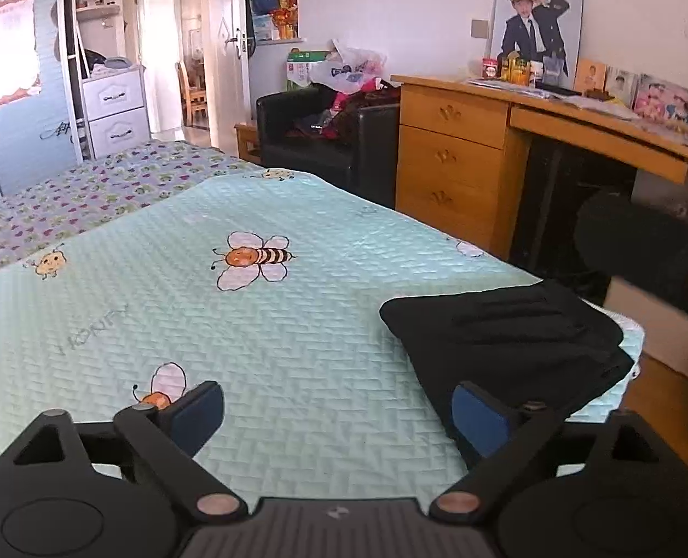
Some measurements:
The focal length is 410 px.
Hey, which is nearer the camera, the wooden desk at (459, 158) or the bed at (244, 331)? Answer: bed
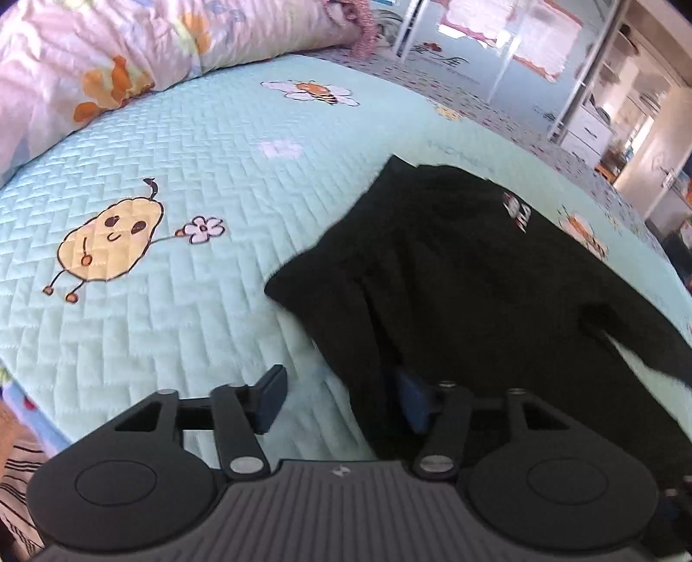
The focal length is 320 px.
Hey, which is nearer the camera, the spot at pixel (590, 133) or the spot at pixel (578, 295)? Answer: spot at pixel (578, 295)
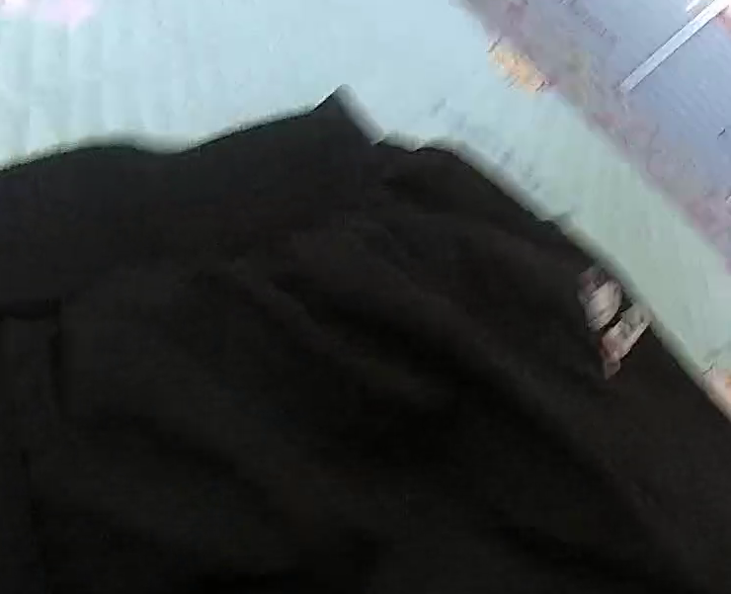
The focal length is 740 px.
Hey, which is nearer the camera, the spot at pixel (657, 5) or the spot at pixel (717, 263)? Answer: spot at pixel (717, 263)
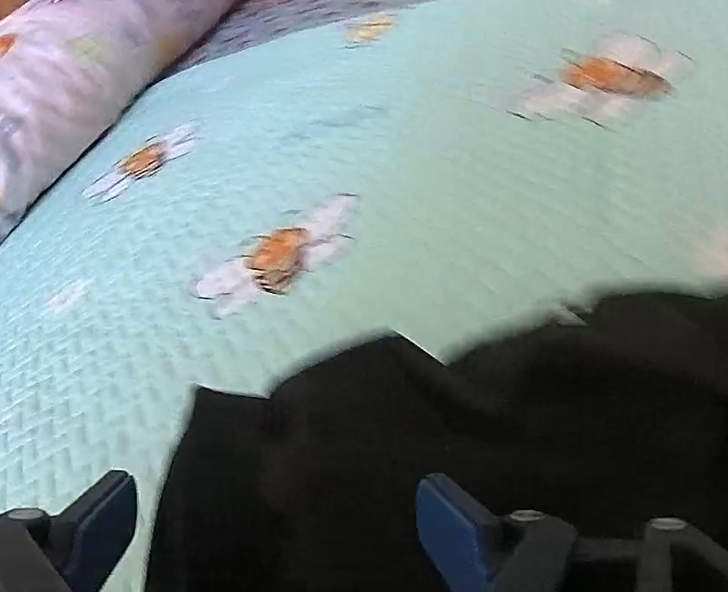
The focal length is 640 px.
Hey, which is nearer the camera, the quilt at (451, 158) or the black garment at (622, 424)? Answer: black garment
